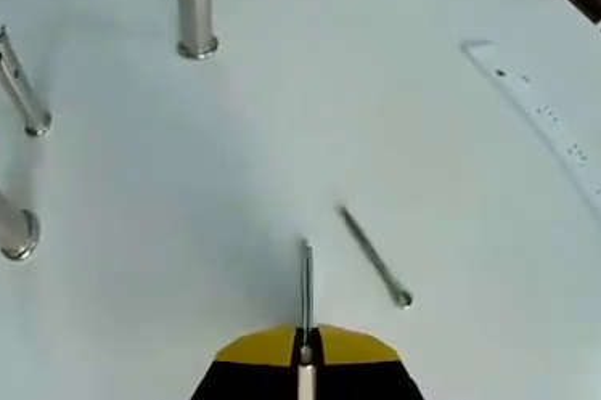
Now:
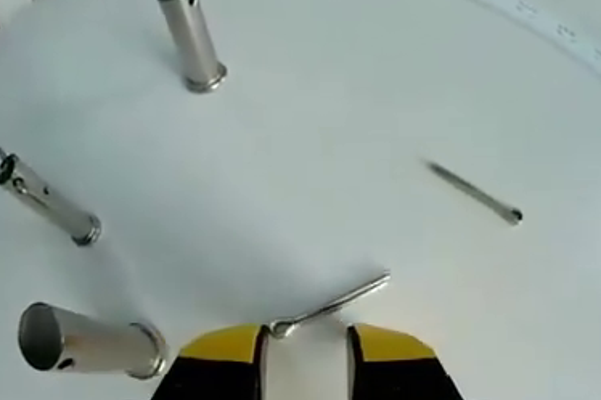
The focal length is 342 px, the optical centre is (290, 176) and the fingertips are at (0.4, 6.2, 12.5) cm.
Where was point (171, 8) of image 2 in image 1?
out of view
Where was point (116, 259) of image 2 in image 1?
[44, 156]
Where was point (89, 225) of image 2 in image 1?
[40, 121]
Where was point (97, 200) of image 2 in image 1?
[61, 104]
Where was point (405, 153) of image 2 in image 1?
[326, 189]
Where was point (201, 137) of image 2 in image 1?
[163, 92]
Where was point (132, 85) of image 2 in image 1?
[139, 27]
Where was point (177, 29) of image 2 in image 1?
out of view
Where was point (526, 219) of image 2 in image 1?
[413, 307]
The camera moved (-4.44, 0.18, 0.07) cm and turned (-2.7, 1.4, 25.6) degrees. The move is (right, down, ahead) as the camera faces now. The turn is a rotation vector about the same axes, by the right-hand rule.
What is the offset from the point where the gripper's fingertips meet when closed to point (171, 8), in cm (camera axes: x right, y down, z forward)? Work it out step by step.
Match in image 1: out of view, so can't triangulate
Depth by eye ≈ 14.1 cm
Right of the camera ≈ -5.7 cm
Down from the camera ≈ -7.9 cm
From the fingertips = (right, down, depth) − fingertips = (-5.7, -7.9, 14.1) − (0.4, 6.2, 12.5) = (-6.1, -14.1, 1.6) cm
Between the fingers? no
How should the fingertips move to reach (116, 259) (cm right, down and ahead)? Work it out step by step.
Match in image 1: (44, 156)
Lens distortion: too large to triangulate
Depth by eye ≈ 14.3 cm
Right of the camera ≈ -8.2 cm
Down from the camera ≈ 3.9 cm
From the fingertips = (right, down, depth) − fingertips = (-8.2, 3.9, 14.3) − (0.4, 6.2, 12.5) = (-8.6, -2.3, 1.8) cm
Between the fingers? no
